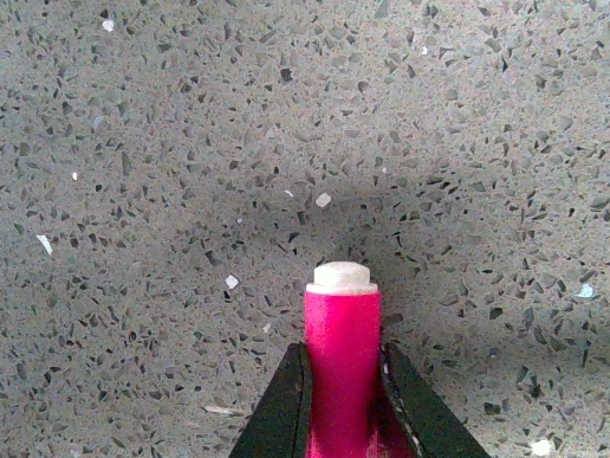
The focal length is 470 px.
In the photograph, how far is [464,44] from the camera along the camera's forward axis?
4.08 inches

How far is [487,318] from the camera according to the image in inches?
3.95

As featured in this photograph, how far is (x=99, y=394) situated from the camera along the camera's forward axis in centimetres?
11.2

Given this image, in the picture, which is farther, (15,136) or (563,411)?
(15,136)

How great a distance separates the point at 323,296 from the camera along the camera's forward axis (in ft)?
0.299

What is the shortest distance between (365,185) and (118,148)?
61mm

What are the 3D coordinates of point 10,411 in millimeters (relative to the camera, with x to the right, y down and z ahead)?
(-76, 47, 116)

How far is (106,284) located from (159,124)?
0.134 feet

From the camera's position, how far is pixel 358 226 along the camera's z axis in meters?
0.105

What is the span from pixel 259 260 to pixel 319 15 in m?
0.057

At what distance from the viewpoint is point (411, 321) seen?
10.3cm

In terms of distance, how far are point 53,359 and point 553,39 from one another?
0.137m

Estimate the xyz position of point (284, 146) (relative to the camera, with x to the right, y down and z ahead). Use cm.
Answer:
(-0.5, -1.9, 10.9)

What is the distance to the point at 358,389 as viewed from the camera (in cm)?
8.8

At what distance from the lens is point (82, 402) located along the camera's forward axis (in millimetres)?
113

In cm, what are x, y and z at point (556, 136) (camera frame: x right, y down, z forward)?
(5.2, -1.9, 10.0)

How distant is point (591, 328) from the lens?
0.319 feet

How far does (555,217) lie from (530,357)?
3.0cm

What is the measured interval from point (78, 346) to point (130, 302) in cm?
1.8

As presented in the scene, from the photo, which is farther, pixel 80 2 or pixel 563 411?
pixel 80 2
